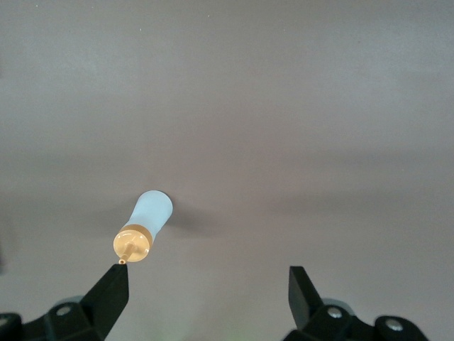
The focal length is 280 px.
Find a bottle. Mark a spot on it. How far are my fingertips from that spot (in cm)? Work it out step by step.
Where the fingertips would meet: at (210, 271), depth ≈ 16.4 cm
Bottle: at (133, 243), depth ≈ 39.5 cm
Ahead = object depth - fingertip depth = 39.5 - 16.4 = 23.1 cm
Right of the fingertips ≈ -12.7 cm
Down from the fingertips ≈ 4.3 cm
Distance = sqrt(ahead^2 + right^2 + down^2) = sqrt(23.1^2 + (-12.7)^2 + 4.3^2) = 26.7 cm
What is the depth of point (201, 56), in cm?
47.6
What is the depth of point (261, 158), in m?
0.522
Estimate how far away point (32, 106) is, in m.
0.500
